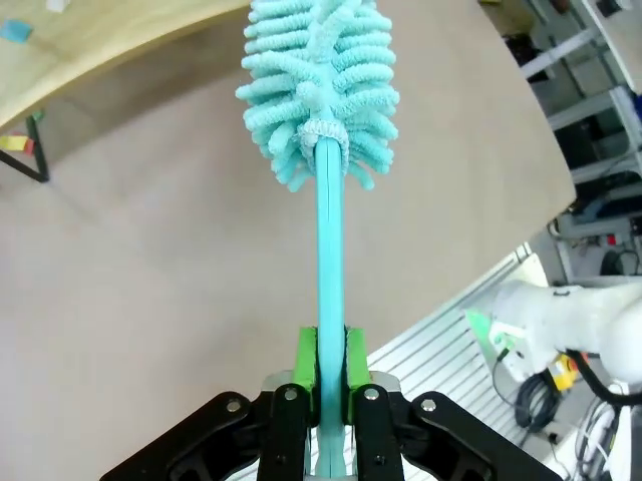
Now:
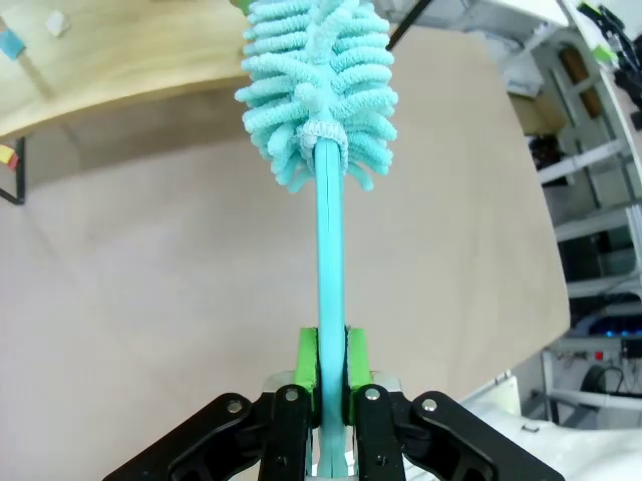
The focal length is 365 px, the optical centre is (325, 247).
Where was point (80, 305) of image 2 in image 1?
[126, 253]
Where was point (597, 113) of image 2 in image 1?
[564, 8]
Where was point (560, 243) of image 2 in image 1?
[555, 131]
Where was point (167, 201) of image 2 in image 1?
[187, 139]
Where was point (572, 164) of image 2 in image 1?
[549, 58]
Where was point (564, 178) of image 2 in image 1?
[544, 73]
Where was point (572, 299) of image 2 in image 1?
[576, 184]
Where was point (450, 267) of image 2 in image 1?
[455, 150]
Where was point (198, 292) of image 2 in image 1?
[235, 211]
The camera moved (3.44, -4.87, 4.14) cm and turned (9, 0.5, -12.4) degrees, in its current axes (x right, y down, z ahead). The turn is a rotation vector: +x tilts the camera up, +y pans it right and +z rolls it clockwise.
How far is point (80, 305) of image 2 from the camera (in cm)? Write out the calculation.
In image 1: (126, 253)
Lens distortion: too large to triangulate
Estimated depth ≈ 34.4 cm
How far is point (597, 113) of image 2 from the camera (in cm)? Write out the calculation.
In image 1: (564, 8)
Lens distortion: too large to triangulate
Estimated depth ≈ 217.7 cm
